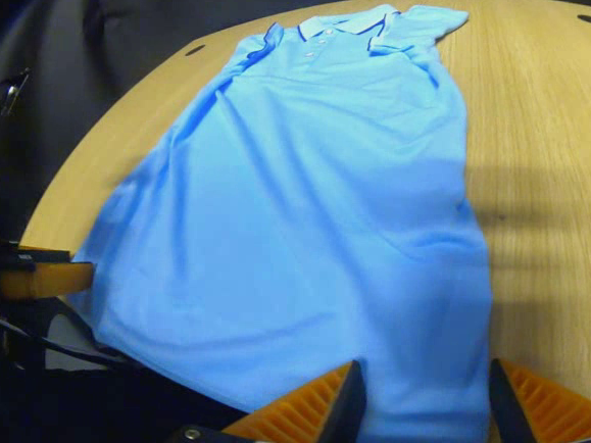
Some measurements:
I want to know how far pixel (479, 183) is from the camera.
Its depth is about 16.9 cm.
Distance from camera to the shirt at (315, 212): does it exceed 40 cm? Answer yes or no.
No.
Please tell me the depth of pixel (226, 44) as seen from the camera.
I'd say 58.2 cm.
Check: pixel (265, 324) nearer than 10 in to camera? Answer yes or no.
Yes.
